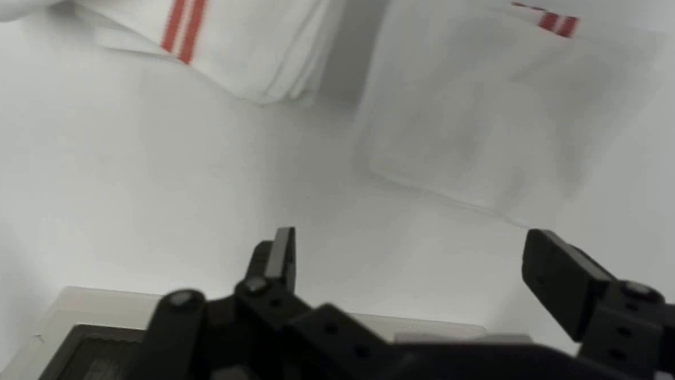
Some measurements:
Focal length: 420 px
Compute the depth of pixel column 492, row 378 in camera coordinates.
Approximately 8.6 centimeters
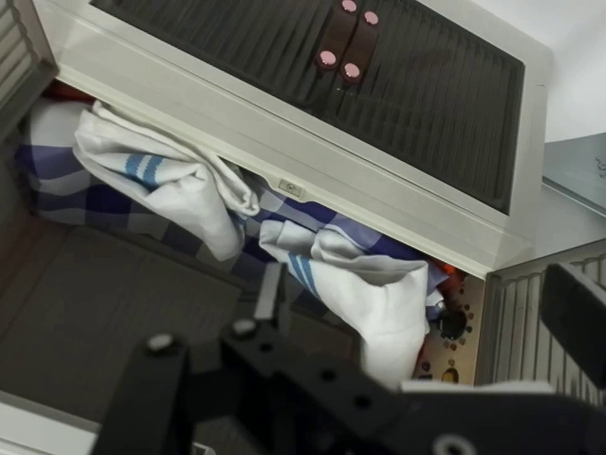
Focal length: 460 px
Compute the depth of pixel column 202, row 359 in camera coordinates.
Approximately 11.0 centimeters
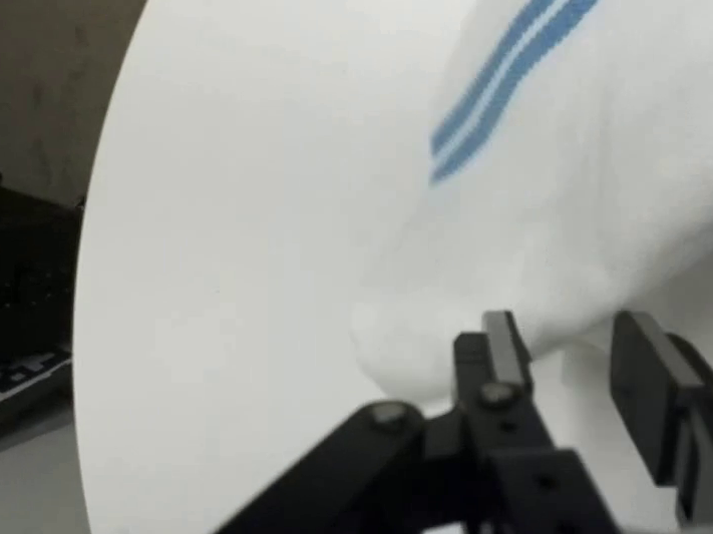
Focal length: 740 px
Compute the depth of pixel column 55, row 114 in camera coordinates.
Approximately 172.7 centimeters
